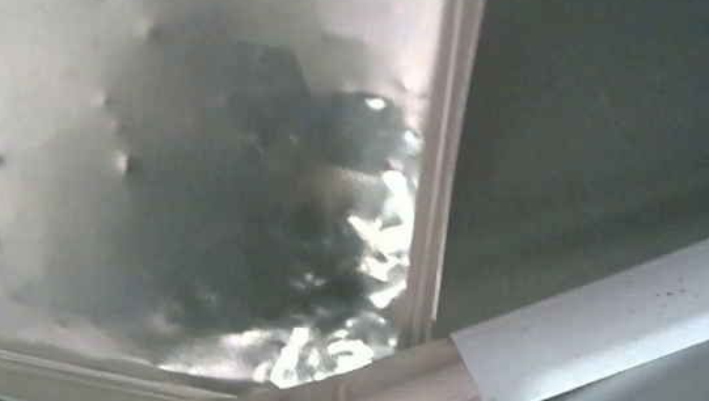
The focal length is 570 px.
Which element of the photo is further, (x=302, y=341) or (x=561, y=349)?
(x=302, y=341)

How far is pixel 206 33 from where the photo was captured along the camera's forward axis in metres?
0.137

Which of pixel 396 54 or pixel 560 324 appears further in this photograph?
pixel 396 54

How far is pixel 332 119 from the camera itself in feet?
0.458

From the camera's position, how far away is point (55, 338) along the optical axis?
15.2cm

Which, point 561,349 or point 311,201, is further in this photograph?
point 311,201

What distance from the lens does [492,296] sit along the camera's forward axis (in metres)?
0.147

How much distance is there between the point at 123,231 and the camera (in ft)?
0.477

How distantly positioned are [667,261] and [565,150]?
3.5cm

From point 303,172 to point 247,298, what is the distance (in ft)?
0.119

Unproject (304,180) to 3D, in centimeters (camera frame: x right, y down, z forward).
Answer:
(-1.3, -0.5, 14.2)

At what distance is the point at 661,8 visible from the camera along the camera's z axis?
137 mm

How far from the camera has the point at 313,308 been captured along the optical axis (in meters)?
0.148

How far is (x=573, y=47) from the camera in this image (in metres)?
0.138

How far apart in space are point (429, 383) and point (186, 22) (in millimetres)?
100

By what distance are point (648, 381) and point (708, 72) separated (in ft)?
0.243

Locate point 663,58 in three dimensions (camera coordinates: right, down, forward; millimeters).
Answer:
(74, -34, 138)

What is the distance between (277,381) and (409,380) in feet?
0.172

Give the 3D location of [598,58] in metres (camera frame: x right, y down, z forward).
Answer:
(0.058, -0.034, 0.139)

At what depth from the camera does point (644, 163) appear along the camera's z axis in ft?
0.466

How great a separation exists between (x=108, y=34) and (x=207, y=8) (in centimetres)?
2.7
